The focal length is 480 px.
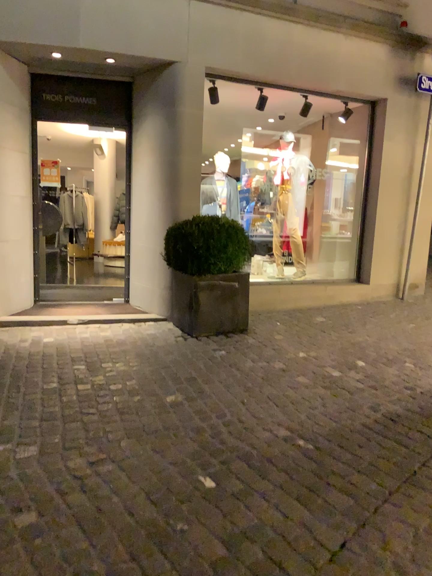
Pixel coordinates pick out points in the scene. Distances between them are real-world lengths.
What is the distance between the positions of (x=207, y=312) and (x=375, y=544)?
284 centimetres

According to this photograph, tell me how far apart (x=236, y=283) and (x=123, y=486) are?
2.68m

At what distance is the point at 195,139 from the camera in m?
4.89

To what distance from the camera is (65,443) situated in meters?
2.51

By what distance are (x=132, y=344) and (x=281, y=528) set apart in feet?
8.64

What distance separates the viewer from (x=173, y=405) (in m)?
3.01

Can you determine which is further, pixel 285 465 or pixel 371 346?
pixel 371 346

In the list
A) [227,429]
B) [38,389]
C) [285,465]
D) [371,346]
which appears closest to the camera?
[285,465]

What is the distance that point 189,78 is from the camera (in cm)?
482

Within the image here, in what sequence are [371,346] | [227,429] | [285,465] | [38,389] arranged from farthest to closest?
[371,346]
[38,389]
[227,429]
[285,465]

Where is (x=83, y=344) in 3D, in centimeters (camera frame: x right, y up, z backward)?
(-116, -55, -421)

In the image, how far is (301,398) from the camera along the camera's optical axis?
10.3 feet

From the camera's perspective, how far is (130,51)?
4547mm

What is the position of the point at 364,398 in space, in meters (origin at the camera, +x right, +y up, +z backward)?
(0.99, -0.77, -3.17)

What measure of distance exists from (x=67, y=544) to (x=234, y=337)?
287 centimetres

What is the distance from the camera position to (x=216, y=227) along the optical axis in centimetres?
440

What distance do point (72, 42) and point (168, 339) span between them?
2.91 meters

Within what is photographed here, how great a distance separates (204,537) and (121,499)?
42 centimetres

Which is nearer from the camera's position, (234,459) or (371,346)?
(234,459)

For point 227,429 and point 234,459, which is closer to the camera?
point 234,459

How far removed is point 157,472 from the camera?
2.25m

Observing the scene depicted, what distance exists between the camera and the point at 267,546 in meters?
1.80

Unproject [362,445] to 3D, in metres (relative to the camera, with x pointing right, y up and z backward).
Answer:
(0.79, -0.88, -2.55)
